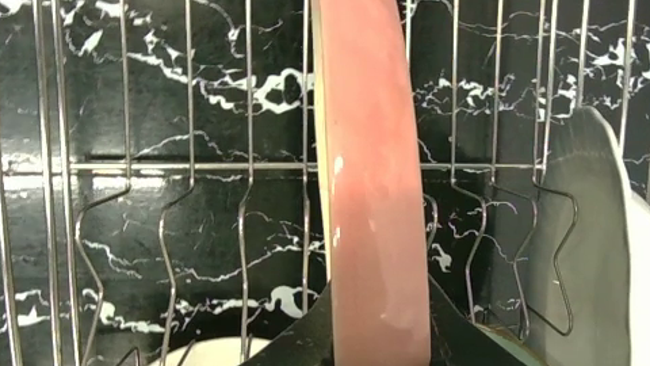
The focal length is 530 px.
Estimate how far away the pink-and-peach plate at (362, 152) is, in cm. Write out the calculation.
Real size ≈ 1.5 cm
Edge pixels: (327, 224), (423, 218)
Apparent size = √((423 − 327)² + (224 − 218)²) = 96 px
Depth = focal length × real size ÷ apparent size = 530 × 1.5 ÷ 96 = 8.3 cm
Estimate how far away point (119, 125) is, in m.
0.282
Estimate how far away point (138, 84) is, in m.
0.282
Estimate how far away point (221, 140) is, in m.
0.302
